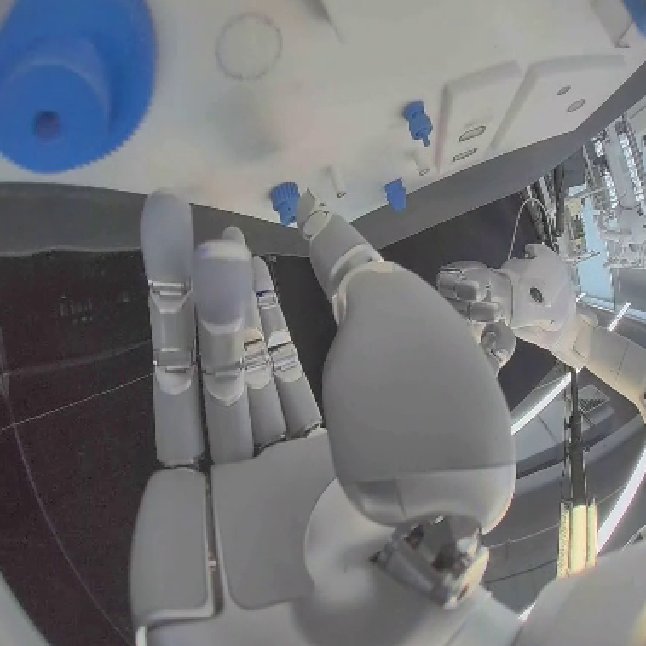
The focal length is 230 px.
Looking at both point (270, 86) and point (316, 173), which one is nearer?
point (270, 86)

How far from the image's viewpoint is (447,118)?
0.368 ft

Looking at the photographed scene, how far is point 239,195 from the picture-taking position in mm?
146

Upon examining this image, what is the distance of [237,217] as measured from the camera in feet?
0.590

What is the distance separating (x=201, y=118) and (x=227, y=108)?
0.45 inches

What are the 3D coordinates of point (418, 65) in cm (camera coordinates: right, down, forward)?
(4.5, -9.7, 7.5)

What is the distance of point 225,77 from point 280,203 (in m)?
0.093

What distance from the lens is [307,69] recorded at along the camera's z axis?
0.069m

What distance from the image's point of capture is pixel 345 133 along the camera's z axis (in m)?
0.119

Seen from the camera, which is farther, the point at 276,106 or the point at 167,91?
the point at 276,106

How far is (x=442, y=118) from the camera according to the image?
0.387ft

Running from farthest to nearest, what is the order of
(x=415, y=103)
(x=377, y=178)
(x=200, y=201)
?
(x=377, y=178), (x=200, y=201), (x=415, y=103)

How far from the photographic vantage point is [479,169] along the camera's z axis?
0.238 m

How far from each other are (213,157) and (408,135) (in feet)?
0.429

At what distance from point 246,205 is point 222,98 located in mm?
99

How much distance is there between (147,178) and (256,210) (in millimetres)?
99

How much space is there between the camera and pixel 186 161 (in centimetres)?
9.3

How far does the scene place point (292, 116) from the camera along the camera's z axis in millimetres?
93

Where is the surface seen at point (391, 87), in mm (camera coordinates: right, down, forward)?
(34, -95, 89)

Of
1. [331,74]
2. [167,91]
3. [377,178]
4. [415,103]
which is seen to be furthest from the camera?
[377,178]

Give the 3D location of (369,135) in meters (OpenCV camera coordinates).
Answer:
(0.030, -0.097, 0.127)

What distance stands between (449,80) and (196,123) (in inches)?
5.18

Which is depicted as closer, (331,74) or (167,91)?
(167,91)
